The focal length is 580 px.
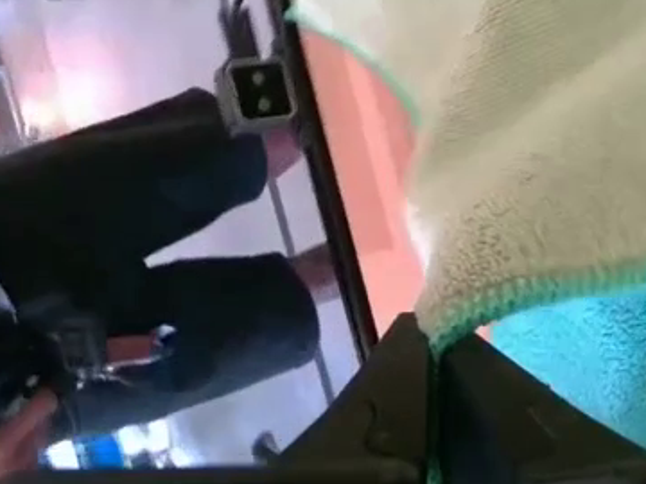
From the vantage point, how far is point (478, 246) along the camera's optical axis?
108 mm

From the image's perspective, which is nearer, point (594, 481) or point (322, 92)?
point (594, 481)

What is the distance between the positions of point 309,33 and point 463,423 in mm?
367

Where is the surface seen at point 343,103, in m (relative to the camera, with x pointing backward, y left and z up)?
(-0.387, -0.015, 0.092)

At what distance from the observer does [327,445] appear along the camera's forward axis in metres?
0.061

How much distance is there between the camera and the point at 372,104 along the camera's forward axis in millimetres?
363

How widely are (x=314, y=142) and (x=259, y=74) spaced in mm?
60

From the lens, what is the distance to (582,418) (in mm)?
64

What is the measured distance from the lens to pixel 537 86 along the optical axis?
0.154 metres

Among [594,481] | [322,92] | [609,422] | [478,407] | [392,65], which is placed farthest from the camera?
[322,92]

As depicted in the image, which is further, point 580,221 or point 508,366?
point 580,221

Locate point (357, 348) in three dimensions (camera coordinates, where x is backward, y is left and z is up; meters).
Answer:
(-0.441, -0.027, -0.081)

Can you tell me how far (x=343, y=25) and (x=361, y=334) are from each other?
0.215 meters

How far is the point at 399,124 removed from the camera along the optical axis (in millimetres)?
346

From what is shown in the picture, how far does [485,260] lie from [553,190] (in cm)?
2.5

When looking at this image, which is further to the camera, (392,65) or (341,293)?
(341,293)

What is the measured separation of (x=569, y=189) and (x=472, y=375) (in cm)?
5.6

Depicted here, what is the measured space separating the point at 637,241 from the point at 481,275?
0.101 ft

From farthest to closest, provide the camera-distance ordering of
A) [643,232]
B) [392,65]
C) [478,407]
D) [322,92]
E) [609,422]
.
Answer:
[322,92] > [392,65] > [609,422] > [643,232] > [478,407]

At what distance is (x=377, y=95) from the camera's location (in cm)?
35.6

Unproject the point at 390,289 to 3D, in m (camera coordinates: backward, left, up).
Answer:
(-0.393, -0.046, -0.032)

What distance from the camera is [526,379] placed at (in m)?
0.076

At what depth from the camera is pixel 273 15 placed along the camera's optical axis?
42.9 centimetres
